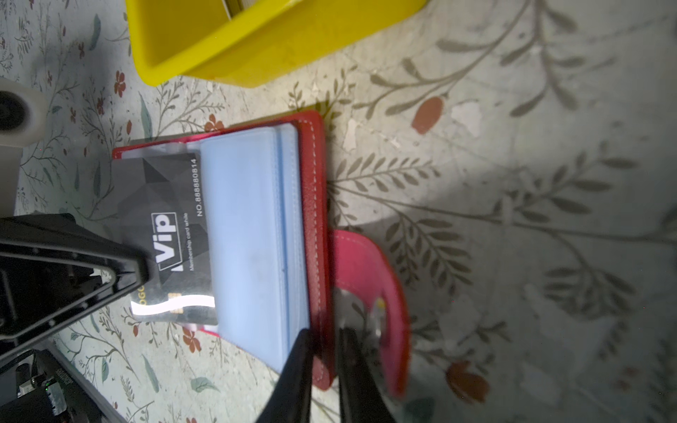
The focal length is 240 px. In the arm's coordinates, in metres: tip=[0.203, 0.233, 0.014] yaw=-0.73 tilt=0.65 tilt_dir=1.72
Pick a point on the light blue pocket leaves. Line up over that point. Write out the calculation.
Light blue pocket leaves: at (249, 226)
Where the gripper would land: (324, 341)
Error right in the image: about -0.032 m
Error up in the image: about 0.041 m
Image right, in the arm's axes = (cos(yaw), sin(yaw)) = (cos(-0.73), sin(-0.73)) = (0.745, -0.667)
Image up, in the arm's axes = (-sin(yaw), cos(yaw)) = (0.667, 0.745)
Move = error right * image right + error up * image up = -0.032 * (0.745, -0.667) + 0.041 * (0.667, 0.745) = (0.004, 0.052) m
Target = tip + move = (0.203, 0.233) + (0.004, 0.052) = (0.207, 0.285) m
Length of the move = sqrt(0.004^2 + 0.052^2) = 0.052 m
Already lined up (within 0.02 m)? 0.052 >= 0.02, so no
